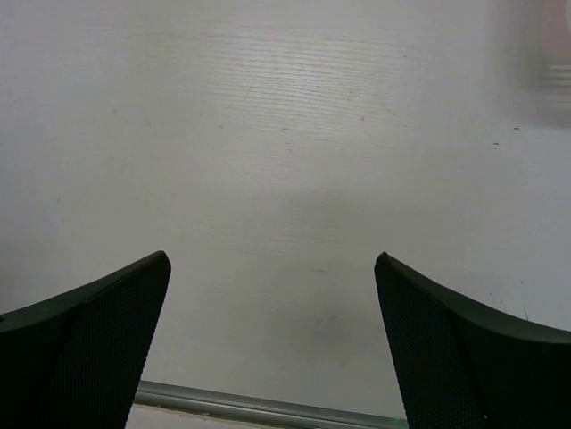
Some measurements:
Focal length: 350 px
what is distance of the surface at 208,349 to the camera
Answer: 15.5 in
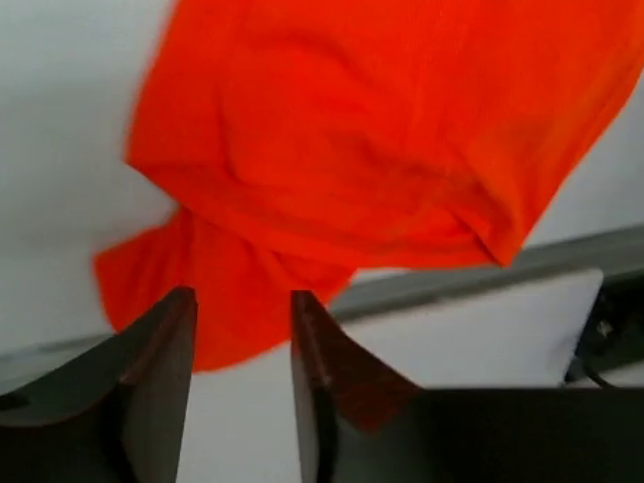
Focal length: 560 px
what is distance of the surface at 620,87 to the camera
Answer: 12.9 in
